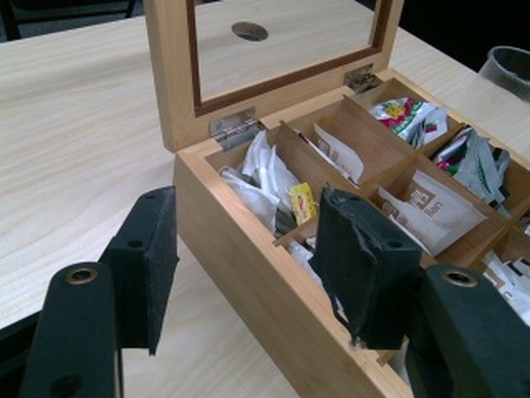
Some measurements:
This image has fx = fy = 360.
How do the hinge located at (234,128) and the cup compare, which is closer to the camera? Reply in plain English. The hinge, by the look of it.
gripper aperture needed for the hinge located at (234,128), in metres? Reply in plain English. 0.018 metres, roughly.
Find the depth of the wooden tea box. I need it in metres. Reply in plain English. That's 0.242 metres.
